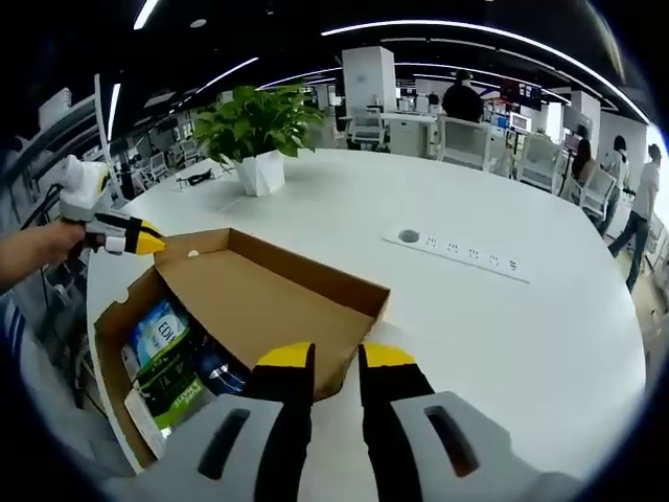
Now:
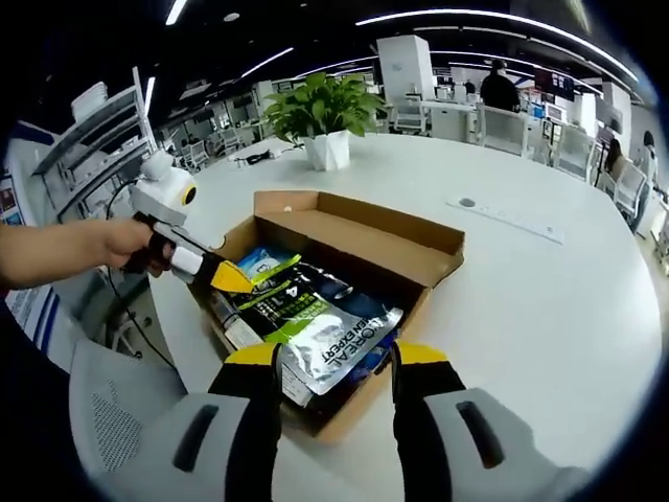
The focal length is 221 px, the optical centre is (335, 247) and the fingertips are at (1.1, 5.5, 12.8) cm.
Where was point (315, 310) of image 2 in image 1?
[191, 391]
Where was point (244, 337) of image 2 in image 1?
[138, 412]
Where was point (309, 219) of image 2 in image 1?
[216, 266]
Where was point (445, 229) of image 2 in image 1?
[368, 286]
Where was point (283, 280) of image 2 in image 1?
[175, 355]
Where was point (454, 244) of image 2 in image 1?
[376, 303]
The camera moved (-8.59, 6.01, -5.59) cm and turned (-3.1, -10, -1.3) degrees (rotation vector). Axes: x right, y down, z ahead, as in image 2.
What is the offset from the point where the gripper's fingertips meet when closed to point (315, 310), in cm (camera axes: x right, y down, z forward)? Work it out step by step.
In image 1: (191, 391)
Lens distortion: too large to triangulate
Estimated depth: about 22.0 cm
Right of the camera: about -2.1 cm
Down from the camera: about 6.4 cm
From the fingertips = (right, down, depth) - fingertips = (-2.1, 6.4, 22.0) - (1.1, 5.5, 12.8) = (-3.2, 0.9, 9.2) cm
Would closing now pinch that exact spot? no
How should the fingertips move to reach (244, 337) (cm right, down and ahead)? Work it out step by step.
In image 1: (138, 412)
Lens distortion: too large to triangulate
Estimated depth: about 20.0 cm
Right of the camera: about -9.4 cm
Down from the camera: about 9.2 cm
From the fingertips = (right, down, depth) - fingertips = (-9.4, 9.2, 20.0) - (1.1, 5.5, 12.8) = (-10.5, 3.7, 7.2) cm
Would closing now pinch that exact spot? no
